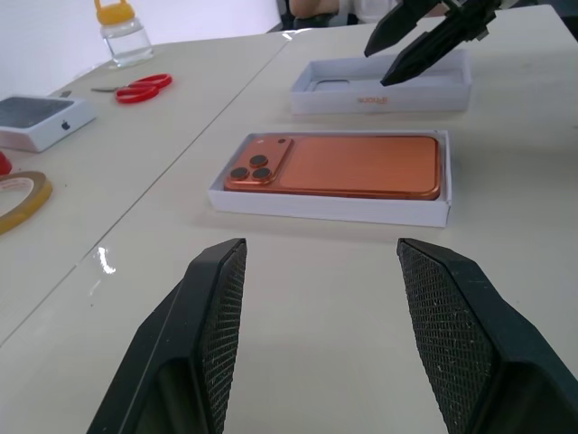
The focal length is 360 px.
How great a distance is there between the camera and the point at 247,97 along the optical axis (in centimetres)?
44.8

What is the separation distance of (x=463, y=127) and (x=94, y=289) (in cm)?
32.0

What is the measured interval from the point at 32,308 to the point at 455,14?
1.213 ft

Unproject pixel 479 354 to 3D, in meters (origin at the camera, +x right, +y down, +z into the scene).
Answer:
(0.033, 0.024, 0.062)

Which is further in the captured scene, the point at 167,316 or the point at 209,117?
the point at 209,117

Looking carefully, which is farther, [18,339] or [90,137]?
[90,137]

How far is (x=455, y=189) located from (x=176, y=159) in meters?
0.258

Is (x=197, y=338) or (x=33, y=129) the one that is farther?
(x=33, y=129)

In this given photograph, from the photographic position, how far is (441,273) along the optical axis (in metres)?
0.076

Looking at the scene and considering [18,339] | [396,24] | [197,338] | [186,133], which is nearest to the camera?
[197,338]

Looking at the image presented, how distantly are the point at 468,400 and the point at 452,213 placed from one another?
189mm

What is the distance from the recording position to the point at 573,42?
40.1cm

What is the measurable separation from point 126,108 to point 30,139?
0.411 ft

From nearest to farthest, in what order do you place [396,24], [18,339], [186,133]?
1. [18,339]
2. [396,24]
3. [186,133]

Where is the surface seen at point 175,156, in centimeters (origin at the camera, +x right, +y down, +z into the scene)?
(-11.5, -6.2, 36.1)

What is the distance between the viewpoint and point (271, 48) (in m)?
0.590

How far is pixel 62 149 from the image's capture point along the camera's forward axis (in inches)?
16.82

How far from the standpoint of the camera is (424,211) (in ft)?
0.734

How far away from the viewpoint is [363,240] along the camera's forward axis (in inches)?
9.11

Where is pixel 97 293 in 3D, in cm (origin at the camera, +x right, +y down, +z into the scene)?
(-13.0, 5.1, 23.9)

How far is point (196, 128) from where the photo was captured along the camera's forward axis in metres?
0.403

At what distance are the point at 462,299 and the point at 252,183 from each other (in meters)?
0.212

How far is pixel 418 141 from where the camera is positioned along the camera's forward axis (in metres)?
0.269
